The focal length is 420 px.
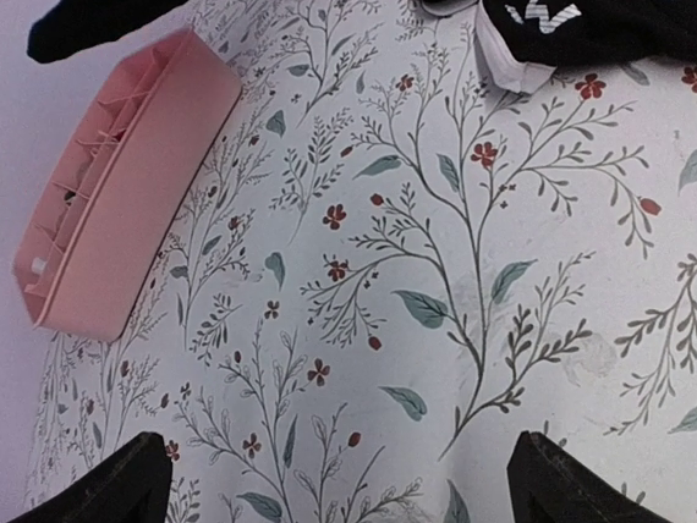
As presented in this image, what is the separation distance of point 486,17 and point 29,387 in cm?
61.9

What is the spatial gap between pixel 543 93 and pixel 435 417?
17.9 centimetres

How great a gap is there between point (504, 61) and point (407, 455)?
20.1 centimetres

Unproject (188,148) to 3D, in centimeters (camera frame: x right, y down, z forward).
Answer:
(-14.4, -10.2, 35.0)

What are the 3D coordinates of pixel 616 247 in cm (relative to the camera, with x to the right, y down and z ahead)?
(11.8, -0.5, 15.7)

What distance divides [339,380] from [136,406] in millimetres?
196

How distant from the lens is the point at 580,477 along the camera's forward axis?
0.069m

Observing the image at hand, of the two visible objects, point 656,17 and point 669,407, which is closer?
point 669,407

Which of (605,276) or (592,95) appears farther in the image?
(592,95)

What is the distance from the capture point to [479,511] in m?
0.149

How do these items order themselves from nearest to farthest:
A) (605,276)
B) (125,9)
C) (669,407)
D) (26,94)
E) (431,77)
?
(669,407)
(605,276)
(125,9)
(431,77)
(26,94)

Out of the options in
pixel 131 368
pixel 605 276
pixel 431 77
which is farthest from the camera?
pixel 131 368

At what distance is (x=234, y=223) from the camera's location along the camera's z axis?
0.305 metres

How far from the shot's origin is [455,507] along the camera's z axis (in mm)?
155

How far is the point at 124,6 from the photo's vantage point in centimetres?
17.6

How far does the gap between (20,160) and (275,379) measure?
18.28 inches

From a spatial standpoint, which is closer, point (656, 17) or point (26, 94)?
point (656, 17)

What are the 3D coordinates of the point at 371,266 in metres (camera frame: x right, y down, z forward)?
(0.012, 0.003, 0.224)

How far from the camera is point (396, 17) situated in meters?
0.297

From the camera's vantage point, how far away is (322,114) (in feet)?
0.970

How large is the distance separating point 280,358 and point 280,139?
0.170 m

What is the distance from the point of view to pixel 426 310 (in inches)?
7.79

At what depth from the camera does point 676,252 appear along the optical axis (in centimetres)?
14.1
